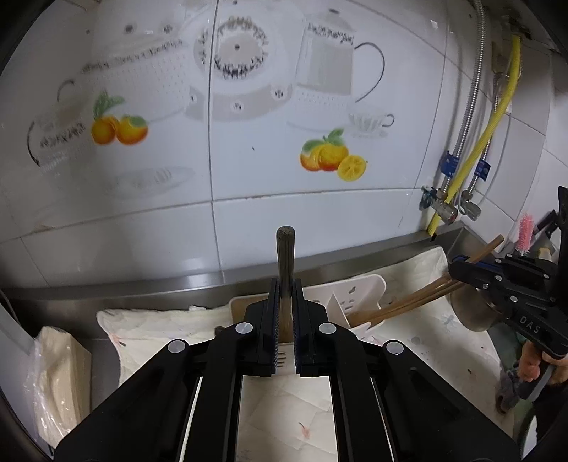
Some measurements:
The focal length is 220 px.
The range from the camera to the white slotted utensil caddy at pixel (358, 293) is 284 millimeters.
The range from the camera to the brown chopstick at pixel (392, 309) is 244 millimeters.
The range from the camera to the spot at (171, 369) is 53 millimeters.
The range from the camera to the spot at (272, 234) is 290 millimeters.
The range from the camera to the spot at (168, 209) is 217 millimeters.
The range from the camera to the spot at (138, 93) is 135 millimeters.
